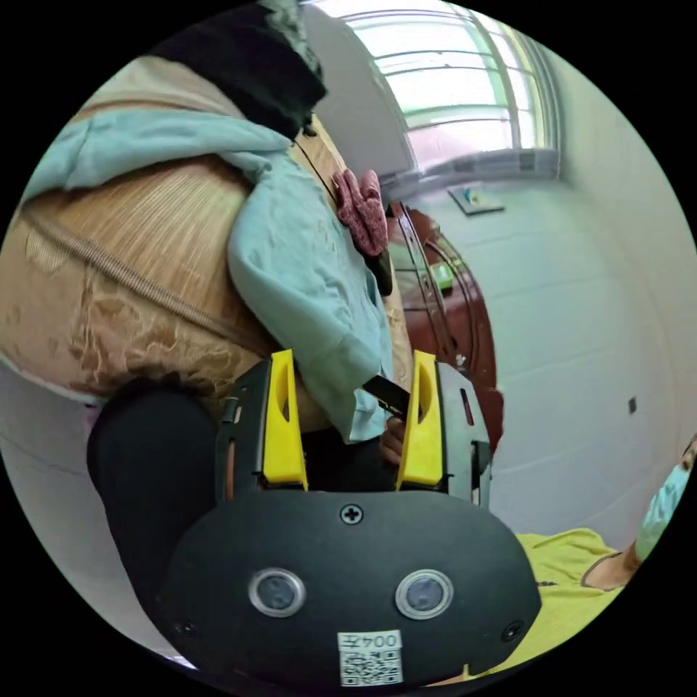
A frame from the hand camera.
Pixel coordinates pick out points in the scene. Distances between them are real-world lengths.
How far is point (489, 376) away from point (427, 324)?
0.60 m
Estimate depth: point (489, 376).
1.26 m
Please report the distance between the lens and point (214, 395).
0.20 m
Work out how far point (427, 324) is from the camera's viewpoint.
1.33 m
